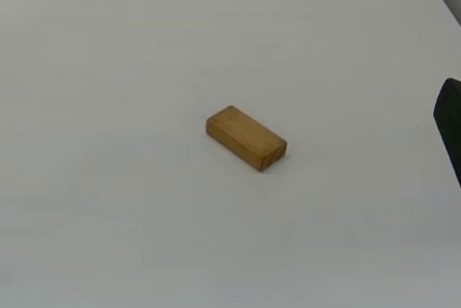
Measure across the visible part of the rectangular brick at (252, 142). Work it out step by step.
True size ≈ 6.2 cm
Opposite edges: (213, 115), (278, 160)
Apparent size = √((278 - 213)² + (160 - 115)²) = 79 px
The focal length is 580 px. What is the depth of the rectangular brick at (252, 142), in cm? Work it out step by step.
Distance from the camera = focal length × true size / apparent size = 580 × 6.2 / 79 = 45.5 cm
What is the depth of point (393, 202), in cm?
40.1
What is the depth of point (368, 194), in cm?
40.7
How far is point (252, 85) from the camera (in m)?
0.508
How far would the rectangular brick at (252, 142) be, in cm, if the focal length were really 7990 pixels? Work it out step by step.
Distance from the camera = focal length × true size / apparent size = 7990 × 6.2 / 79 = 627.1 cm
